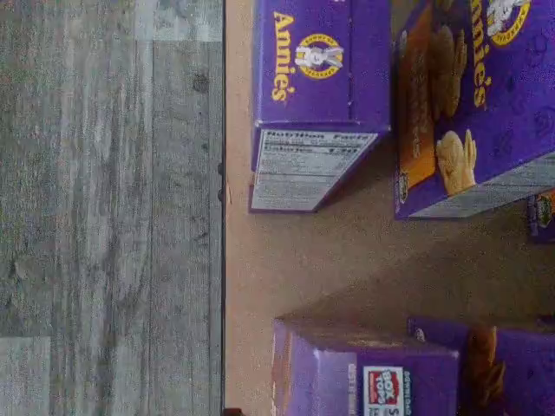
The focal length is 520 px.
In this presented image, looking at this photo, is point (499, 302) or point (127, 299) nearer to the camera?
point (499, 302)

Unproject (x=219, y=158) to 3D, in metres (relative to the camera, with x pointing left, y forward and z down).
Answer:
(0.056, 0.448, -0.051)

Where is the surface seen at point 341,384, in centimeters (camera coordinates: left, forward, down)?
(-1.7, 16.2, 5.2)

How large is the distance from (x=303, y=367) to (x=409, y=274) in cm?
20.2

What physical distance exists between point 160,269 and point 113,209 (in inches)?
2.52

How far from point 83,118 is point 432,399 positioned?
37.8cm

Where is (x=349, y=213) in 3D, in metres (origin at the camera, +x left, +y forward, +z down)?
(-0.046, 0.377, -0.003)

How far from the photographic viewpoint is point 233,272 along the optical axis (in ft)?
1.21

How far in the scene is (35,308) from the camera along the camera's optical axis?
41.7 centimetres

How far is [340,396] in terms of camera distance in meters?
0.16

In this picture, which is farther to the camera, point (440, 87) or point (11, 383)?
point (11, 383)

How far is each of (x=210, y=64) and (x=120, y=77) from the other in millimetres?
78

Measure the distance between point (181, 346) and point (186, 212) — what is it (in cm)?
10.9

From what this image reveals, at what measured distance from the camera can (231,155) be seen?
0.38 metres

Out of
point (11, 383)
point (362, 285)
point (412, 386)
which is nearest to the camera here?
point (412, 386)

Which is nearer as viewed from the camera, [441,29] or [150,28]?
[441,29]

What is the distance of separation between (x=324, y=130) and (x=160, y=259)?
0.29 m

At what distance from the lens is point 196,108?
17.82 inches

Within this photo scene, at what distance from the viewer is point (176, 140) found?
1.466ft

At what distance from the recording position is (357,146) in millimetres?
198

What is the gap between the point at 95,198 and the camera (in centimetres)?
43.4

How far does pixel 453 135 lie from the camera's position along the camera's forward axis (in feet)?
0.90

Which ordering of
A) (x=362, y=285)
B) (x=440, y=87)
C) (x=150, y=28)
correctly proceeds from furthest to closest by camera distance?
(x=150, y=28) → (x=362, y=285) → (x=440, y=87)
